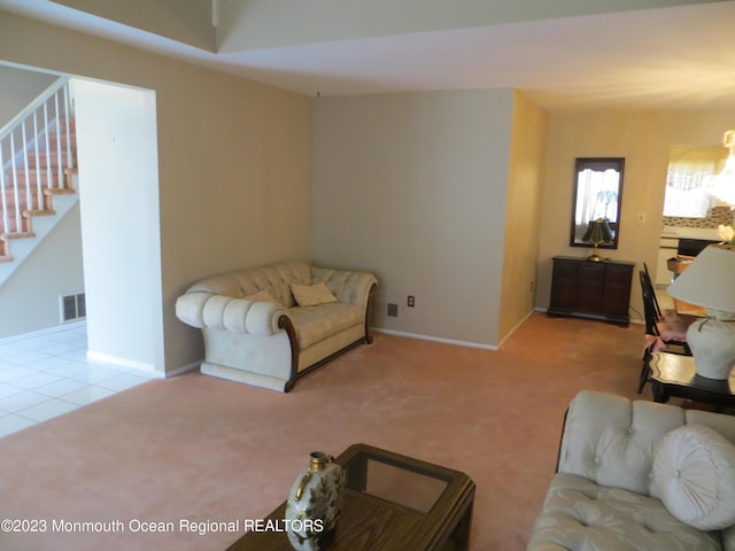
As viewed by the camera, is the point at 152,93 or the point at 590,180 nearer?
the point at 152,93

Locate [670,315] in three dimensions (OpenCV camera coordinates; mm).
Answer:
(2650, 347, 4719)

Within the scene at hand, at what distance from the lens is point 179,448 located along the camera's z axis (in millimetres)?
3111

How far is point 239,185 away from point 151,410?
2080 millimetres

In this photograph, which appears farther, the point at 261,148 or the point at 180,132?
the point at 261,148

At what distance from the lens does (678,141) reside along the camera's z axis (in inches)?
234

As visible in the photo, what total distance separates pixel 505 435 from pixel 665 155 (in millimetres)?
4337

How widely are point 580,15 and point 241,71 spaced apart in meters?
2.71

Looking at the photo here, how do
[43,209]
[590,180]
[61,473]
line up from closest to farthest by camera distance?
1. [61,473]
2. [43,209]
3. [590,180]

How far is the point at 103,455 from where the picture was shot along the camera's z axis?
3.01m

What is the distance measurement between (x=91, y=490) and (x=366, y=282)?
300 centimetres

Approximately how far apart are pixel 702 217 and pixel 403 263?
5.84 metres

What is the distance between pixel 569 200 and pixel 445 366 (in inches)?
122

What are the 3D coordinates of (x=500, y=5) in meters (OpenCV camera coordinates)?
(0.72, -1.47, 2.92)

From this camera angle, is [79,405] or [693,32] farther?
[79,405]

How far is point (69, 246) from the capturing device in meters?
5.47

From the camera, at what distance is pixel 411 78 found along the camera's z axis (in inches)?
177

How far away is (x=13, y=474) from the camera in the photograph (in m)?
2.79

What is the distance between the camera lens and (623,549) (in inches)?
65.7

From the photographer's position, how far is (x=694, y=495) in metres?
1.76

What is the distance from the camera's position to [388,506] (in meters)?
1.93

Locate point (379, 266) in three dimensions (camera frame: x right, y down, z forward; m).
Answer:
(0.13, -0.09, 5.61)

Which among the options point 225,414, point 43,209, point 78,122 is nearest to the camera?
point 225,414
